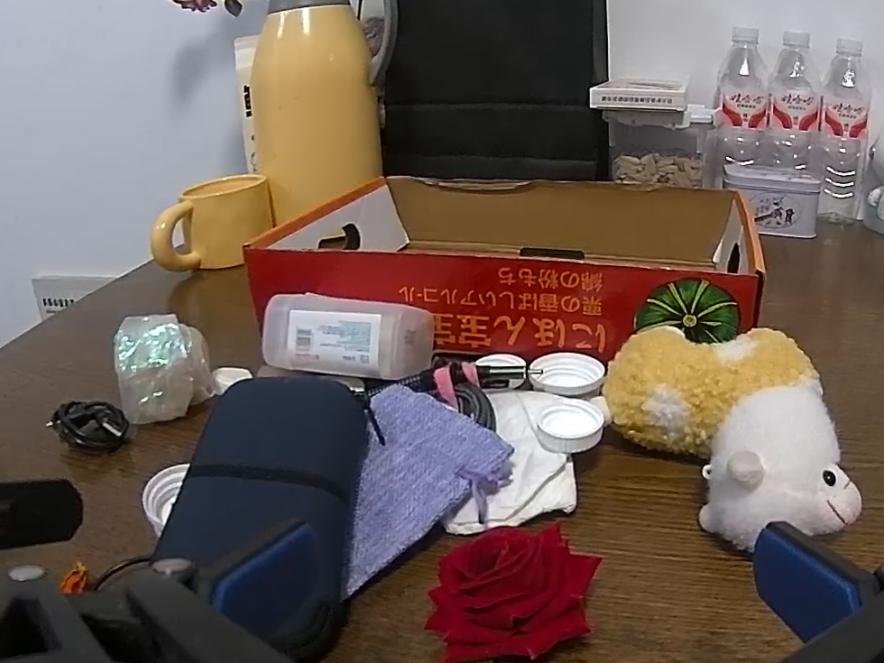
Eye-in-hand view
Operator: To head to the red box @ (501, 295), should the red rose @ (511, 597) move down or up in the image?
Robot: Up.
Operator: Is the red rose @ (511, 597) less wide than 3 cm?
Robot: No.
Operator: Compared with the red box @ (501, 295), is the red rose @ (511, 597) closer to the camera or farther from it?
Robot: Closer.
